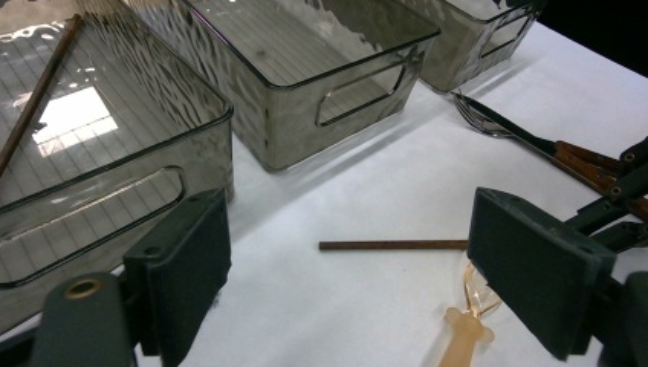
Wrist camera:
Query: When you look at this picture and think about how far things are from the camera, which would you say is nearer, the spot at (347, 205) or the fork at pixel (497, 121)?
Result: spot at (347, 205)
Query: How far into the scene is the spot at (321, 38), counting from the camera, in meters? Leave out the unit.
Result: 0.351
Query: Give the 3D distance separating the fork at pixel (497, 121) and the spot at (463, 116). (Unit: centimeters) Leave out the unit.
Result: 3.0
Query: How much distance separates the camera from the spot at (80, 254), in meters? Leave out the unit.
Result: 0.154
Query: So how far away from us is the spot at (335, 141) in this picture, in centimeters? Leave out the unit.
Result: 25.9
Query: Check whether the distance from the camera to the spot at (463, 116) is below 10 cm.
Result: no
